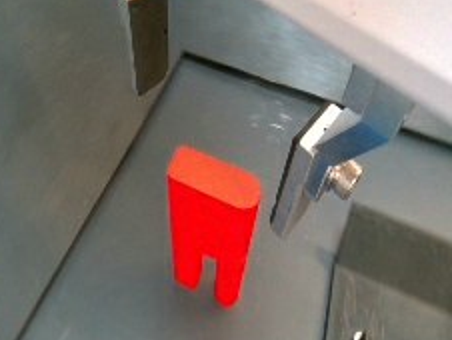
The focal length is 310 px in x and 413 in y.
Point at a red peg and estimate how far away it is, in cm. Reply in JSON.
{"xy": [215, 203], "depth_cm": 17.2}
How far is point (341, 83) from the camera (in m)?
0.334
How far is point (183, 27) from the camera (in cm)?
37.9
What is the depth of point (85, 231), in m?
0.278
